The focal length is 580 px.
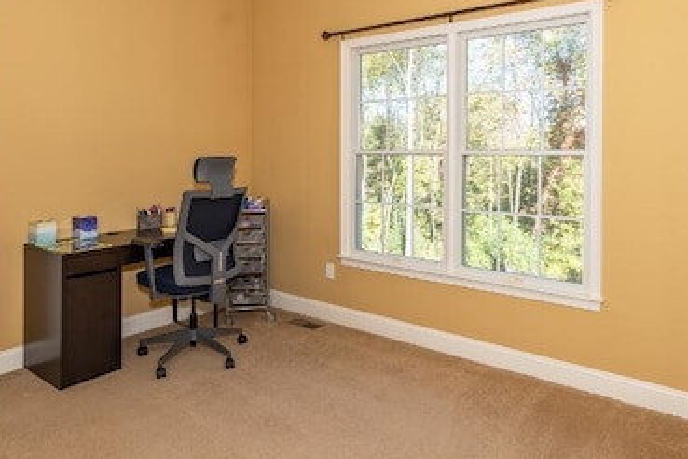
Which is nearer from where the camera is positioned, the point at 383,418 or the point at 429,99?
the point at 383,418

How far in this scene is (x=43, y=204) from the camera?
3.72 meters

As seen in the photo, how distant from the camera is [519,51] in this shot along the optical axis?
11.4ft

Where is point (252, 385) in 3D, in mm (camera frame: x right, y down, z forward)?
(-526, 896, 3355)

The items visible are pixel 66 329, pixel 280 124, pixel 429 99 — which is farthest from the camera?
pixel 280 124

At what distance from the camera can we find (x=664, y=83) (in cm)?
292

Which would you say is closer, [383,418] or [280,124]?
[383,418]

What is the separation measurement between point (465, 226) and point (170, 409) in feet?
6.94

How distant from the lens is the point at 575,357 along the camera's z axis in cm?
333

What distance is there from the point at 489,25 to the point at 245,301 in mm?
2769

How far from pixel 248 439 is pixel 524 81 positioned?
2.54 m

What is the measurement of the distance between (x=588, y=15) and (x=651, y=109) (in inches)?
24.8

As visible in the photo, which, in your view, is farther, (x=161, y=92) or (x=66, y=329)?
(x=161, y=92)

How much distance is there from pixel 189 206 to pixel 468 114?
1858mm

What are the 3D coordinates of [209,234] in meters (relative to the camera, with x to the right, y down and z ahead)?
(-0.84, 0.03, 3.60)

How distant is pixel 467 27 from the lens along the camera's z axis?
3613 mm

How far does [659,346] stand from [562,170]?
42.2 inches

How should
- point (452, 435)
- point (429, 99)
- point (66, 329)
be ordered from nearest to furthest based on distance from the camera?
point (452, 435) → point (66, 329) → point (429, 99)

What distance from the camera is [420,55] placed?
3.98 metres

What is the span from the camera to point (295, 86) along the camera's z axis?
15.3 ft

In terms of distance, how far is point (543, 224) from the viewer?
346 cm

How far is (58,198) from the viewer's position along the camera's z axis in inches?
149

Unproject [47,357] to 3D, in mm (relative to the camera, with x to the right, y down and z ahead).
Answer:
(-1740, 748, 3411)
